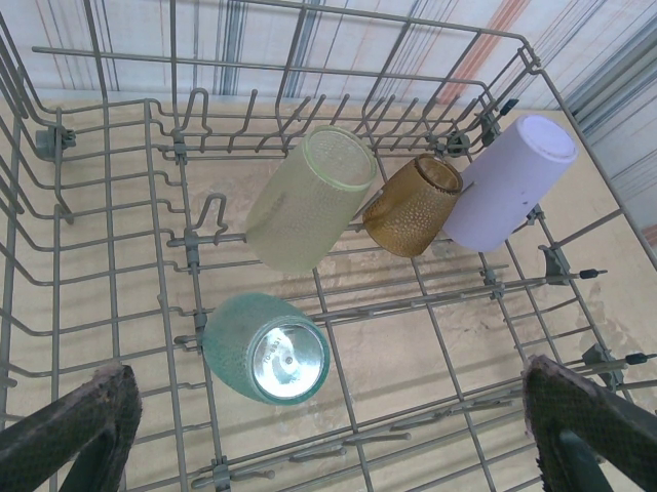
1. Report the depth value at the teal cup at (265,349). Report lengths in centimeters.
~23.6 cm
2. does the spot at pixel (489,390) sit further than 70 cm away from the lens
no
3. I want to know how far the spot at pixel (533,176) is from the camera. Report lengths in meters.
~0.348 m
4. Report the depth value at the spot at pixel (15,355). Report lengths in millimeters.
~307 mm
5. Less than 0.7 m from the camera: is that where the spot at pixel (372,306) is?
yes
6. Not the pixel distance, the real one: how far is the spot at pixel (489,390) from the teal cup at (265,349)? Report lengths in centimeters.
~28.7 cm
